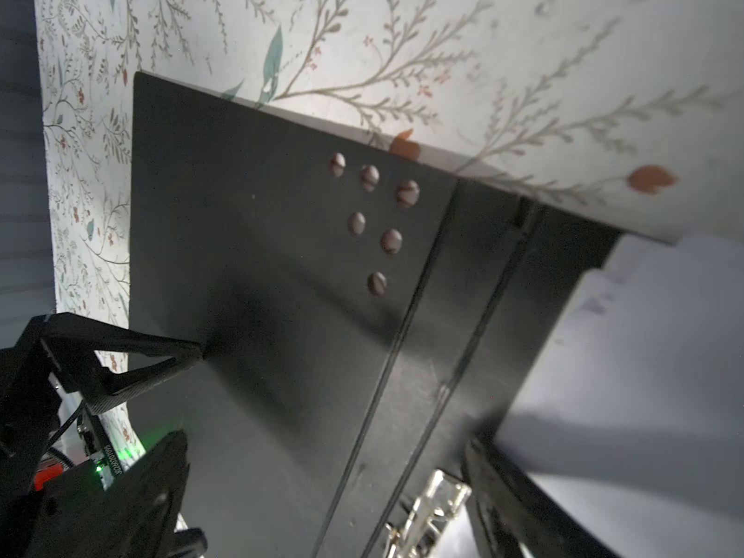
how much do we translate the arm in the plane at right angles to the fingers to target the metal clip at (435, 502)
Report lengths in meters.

right by 0.037 metres and down by 0.021 metres

